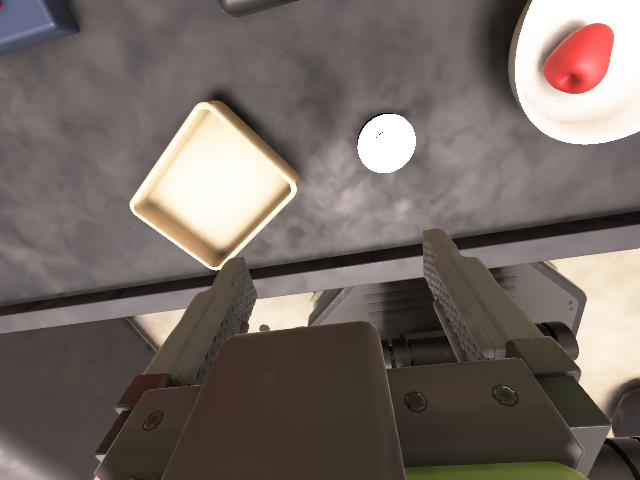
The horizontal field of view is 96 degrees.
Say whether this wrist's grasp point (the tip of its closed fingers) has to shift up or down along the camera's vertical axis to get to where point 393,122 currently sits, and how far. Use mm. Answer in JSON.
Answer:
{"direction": "up", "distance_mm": 117}

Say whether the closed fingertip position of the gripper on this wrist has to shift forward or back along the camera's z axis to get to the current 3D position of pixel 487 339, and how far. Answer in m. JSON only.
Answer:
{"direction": "back", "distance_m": 0.075}

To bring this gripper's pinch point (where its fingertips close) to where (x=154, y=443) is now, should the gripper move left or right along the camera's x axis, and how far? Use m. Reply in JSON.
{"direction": "left", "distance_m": 0.044}

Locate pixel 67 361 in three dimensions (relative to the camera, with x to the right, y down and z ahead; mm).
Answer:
(-631, 304, 716)

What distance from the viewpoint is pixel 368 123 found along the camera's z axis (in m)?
0.25

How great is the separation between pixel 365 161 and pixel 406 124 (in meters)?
0.05

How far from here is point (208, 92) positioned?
0.852ft

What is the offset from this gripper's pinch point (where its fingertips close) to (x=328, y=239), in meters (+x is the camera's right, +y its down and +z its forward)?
(0.002, -0.014, 0.169)

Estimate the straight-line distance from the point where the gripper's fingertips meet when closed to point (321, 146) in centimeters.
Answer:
15.9

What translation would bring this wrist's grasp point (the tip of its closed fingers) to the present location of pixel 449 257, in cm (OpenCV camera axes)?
(4.6, -0.7, -3.8)

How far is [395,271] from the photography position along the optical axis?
0.31 meters

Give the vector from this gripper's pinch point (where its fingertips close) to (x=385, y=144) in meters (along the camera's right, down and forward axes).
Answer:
(0.051, -0.100, 0.100)

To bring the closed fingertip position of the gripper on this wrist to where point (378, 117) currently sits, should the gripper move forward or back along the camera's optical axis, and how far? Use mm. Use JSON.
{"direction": "forward", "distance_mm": 93}

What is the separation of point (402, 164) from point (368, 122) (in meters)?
0.05

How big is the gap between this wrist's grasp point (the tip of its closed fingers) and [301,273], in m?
0.17

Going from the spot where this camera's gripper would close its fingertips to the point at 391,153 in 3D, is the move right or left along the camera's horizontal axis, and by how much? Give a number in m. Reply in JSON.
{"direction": "right", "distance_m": 0.058}

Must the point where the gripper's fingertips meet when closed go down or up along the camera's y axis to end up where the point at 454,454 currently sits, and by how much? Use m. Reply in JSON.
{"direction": "down", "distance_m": 0.024}

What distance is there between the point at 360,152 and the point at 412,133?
0.05 m

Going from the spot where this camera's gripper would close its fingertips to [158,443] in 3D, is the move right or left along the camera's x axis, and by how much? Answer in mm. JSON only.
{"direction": "left", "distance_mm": 43}

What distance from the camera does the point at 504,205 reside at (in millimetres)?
297
